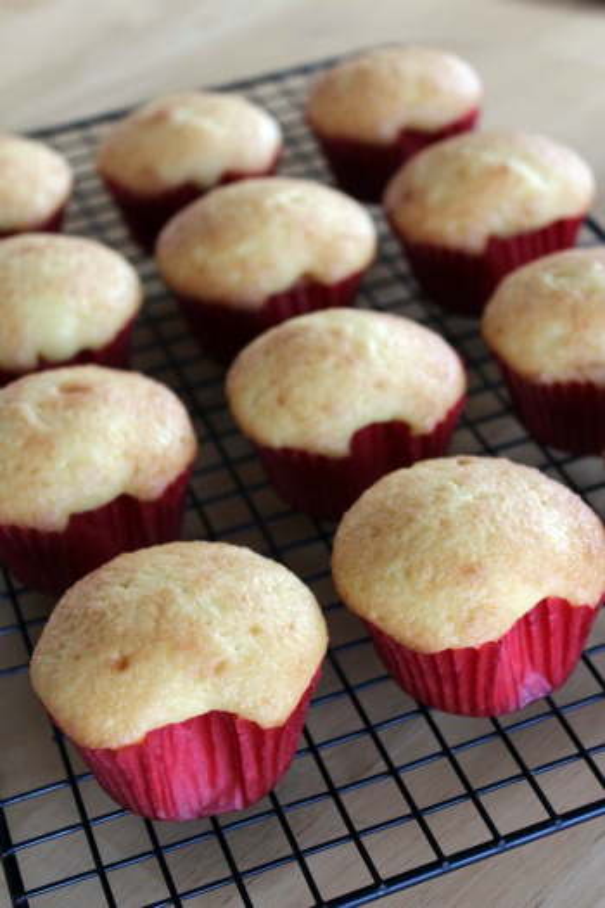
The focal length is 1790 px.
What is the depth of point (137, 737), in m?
0.432
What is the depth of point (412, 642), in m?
0.453
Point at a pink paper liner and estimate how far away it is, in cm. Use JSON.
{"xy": [199, 765], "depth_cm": 44.4}
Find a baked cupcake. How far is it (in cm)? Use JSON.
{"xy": [184, 677], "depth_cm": 43.5}
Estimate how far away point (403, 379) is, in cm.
53.3
